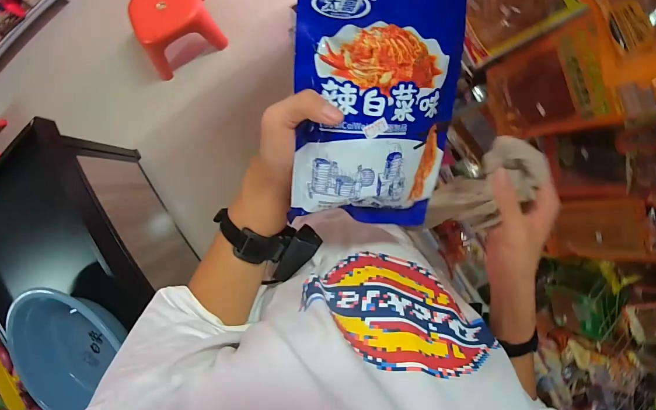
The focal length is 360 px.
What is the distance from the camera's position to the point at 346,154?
31.0cm

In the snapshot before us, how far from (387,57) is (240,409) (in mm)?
287

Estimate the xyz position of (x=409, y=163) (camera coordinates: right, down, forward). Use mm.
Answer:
(78, -39, 337)

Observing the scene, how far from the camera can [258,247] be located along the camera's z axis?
36.8cm

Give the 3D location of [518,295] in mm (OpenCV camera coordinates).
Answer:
(200, 99, 331)

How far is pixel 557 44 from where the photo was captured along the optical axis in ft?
1.44

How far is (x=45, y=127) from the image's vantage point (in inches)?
29.85

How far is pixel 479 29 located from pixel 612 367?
103.5 centimetres

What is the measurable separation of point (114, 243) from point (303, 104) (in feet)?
2.91

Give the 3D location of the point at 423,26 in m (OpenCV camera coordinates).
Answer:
(0.086, -0.156, 0.281)

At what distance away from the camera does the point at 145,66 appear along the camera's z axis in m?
1.52

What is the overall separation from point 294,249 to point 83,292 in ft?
2.69

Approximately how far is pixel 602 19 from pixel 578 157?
0.41 metres

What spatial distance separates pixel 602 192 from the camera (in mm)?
491

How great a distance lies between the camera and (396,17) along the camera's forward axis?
0.27 m

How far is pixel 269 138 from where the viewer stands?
0.30m

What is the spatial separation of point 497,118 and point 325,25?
56.4cm

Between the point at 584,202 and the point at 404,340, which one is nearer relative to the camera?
the point at 404,340

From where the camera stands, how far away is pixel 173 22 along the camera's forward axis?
1.19 metres
